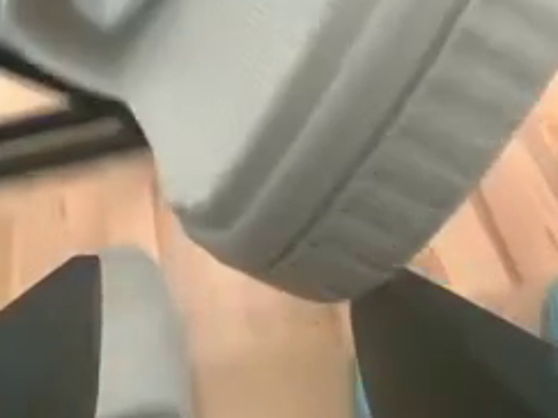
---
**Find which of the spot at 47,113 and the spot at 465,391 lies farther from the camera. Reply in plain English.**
It's the spot at 47,113.

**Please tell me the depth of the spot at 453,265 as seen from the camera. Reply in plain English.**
Maybe 642 mm.

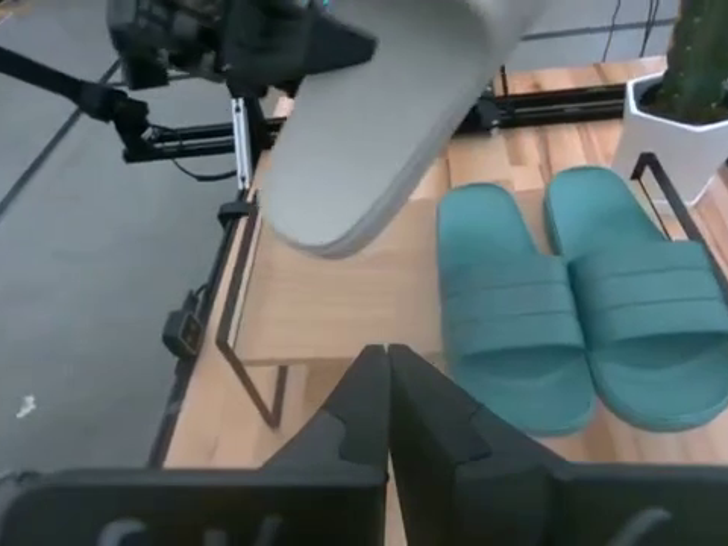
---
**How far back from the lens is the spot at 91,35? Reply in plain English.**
Around 3736 mm.

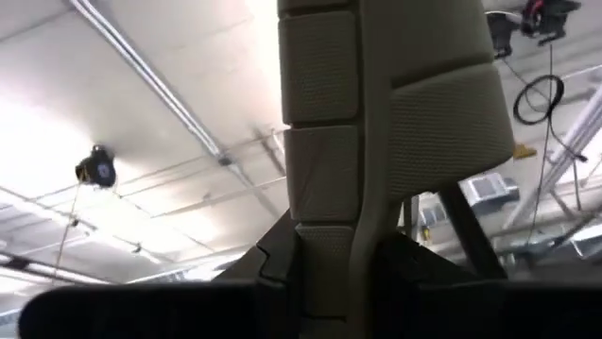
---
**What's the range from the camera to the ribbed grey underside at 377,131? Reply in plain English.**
Roughly 78 mm.

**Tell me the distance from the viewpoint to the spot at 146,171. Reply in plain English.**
Looks like 2906 mm.

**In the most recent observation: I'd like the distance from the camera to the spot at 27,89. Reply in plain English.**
I'd estimate 2072 mm.

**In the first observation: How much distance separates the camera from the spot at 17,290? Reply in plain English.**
I'd say 661 mm.

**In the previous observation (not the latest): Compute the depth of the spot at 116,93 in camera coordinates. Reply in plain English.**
Looks like 857 mm.

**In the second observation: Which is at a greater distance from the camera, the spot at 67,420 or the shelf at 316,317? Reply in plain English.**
The spot at 67,420 is the more distant one.

